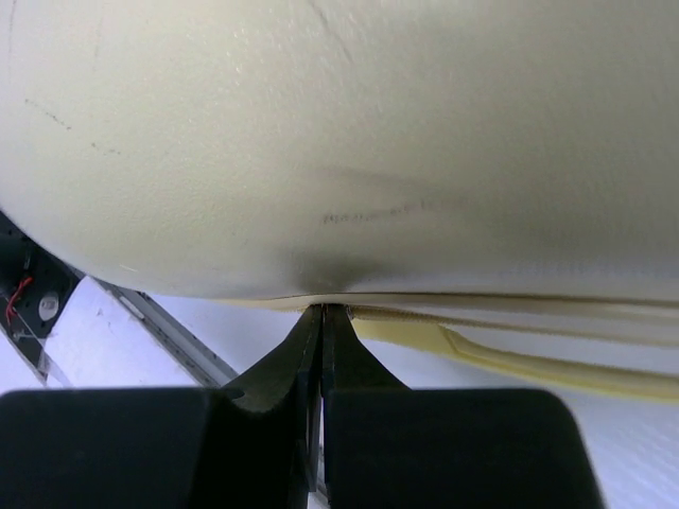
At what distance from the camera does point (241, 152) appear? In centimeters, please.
9.9 centimeters.

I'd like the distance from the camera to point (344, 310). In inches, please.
5.4 inches.

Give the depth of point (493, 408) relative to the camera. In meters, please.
0.032 meters.

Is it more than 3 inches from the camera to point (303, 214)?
Yes.

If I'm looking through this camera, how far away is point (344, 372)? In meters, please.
0.085 meters.

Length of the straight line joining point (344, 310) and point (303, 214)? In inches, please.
1.6 inches.

